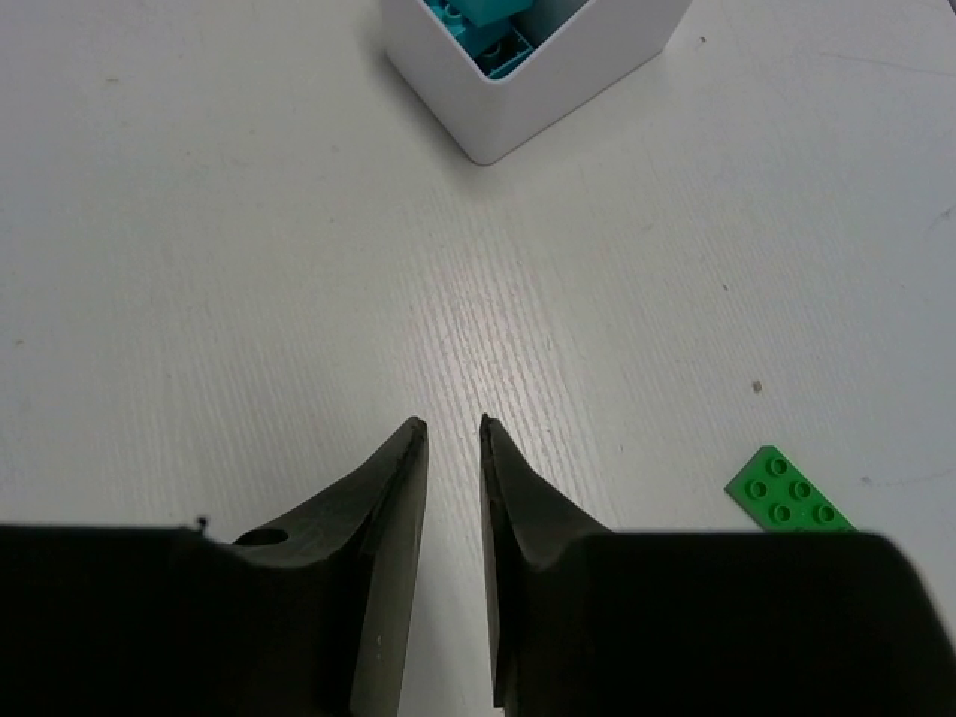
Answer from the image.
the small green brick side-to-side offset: Right: 0.157 m.
